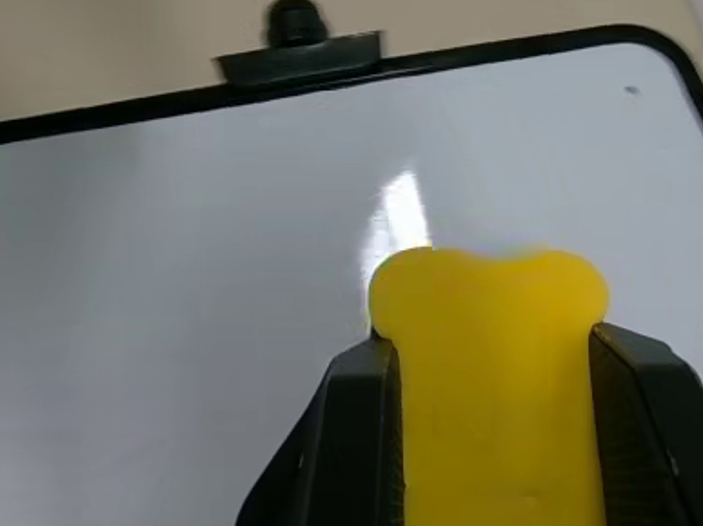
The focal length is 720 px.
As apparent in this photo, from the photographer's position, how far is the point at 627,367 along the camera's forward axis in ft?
0.260

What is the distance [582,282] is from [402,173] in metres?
0.045

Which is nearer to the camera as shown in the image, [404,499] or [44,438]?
[404,499]

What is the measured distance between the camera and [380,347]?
9.4 cm

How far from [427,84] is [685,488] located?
9.7 centimetres

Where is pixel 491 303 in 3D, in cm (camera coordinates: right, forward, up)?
(2.0, 9.8, -0.6)

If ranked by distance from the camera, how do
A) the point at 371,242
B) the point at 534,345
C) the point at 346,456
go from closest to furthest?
the point at 346,456 < the point at 534,345 < the point at 371,242

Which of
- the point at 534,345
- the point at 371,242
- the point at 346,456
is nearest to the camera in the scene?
the point at 346,456

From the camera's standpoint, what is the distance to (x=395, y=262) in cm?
10.2

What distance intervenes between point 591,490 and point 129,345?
7.9 cm

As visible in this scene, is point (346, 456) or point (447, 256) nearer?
point (346, 456)

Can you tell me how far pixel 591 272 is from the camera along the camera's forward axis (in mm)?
101

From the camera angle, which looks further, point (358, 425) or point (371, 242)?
point (371, 242)

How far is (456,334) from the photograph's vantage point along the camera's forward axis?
9.7 centimetres

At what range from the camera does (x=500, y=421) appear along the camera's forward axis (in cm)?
9.1

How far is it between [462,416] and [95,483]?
0.203 ft

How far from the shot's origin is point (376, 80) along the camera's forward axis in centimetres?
14.1

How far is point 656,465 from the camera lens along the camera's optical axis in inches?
2.60

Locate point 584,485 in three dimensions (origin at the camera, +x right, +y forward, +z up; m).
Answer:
(0.029, 0.086, -0.028)

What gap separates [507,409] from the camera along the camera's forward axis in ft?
0.301

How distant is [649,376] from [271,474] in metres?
0.042

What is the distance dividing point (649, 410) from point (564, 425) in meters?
0.020

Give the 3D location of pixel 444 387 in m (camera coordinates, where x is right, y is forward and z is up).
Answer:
(0.012, 0.094, -0.017)
